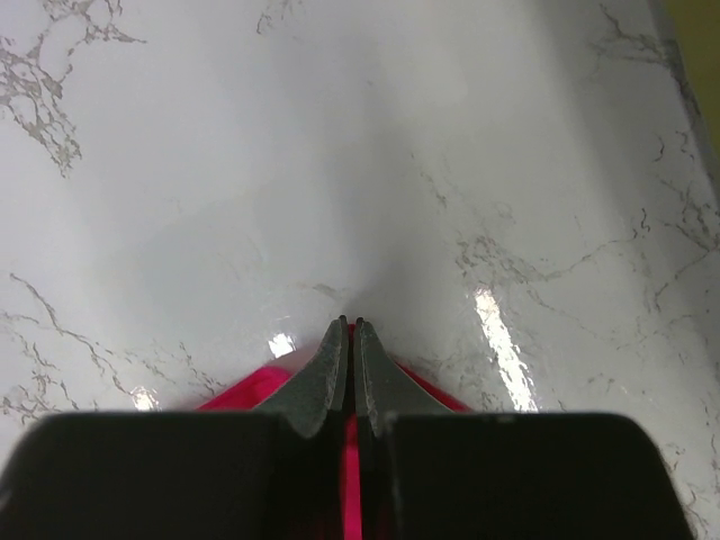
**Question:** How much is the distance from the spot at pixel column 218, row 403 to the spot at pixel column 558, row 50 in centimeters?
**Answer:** Roughly 16.5 centimetres

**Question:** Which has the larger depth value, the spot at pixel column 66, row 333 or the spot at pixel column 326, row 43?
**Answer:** The spot at pixel column 66, row 333

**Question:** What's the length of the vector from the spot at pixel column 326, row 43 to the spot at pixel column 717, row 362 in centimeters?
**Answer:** Roughly 16.3 centimetres

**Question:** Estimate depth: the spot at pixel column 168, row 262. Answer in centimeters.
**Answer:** Roughly 15.9 centimetres

